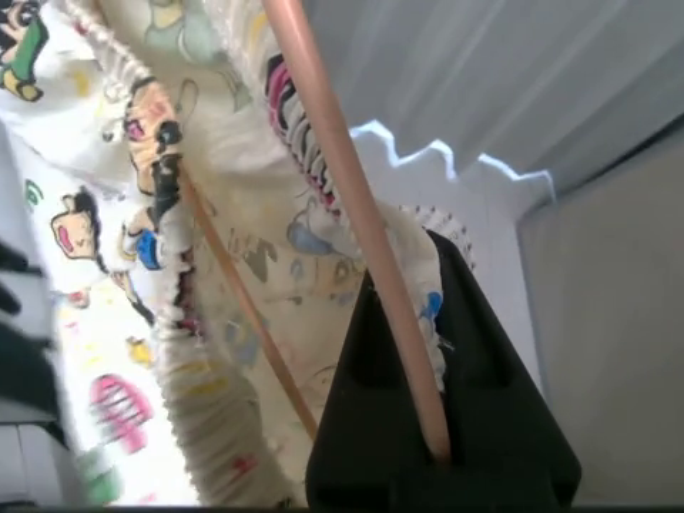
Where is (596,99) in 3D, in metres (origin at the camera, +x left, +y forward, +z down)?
(-0.678, 1.167, -0.420)

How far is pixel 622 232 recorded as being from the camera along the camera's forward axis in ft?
3.545

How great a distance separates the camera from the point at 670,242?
96.4 centimetres

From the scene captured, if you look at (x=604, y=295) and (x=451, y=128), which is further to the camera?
(x=451, y=128)

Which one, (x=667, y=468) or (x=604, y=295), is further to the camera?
(x=604, y=295)

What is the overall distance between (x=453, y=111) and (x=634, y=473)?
1.029 meters

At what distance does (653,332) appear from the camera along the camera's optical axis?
969 millimetres

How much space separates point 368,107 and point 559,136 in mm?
574

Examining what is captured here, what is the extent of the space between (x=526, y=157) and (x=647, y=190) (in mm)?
458

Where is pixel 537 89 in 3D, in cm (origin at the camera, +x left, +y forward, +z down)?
(-52.5, 118.6, -44.8)

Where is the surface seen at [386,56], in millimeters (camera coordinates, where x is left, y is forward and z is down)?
(-114, 1136, -500)

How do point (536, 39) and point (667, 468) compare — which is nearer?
point (667, 468)

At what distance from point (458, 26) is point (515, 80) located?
0.257 m

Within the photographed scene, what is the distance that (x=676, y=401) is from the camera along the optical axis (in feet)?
2.952

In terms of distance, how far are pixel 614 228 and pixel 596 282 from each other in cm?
14.4

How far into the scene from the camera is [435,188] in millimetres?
1394

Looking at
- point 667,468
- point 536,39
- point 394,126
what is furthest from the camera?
point 394,126

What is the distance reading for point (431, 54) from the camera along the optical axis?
1129 mm

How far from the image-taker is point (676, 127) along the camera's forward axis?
105.8 cm

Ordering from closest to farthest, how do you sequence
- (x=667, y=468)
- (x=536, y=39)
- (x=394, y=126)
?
(x=667, y=468) → (x=536, y=39) → (x=394, y=126)

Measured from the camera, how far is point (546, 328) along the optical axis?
4.111 ft

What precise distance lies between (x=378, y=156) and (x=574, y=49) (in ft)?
1.920

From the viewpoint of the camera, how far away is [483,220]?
140.7 cm
